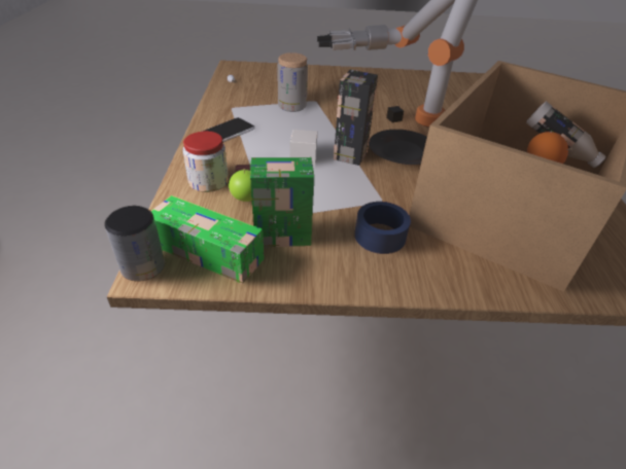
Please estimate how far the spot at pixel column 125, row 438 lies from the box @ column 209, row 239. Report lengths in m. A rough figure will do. 0.93 metres.
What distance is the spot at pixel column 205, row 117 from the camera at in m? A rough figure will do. 1.20 metres.
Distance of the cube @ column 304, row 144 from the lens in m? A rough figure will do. 1.01 metres.
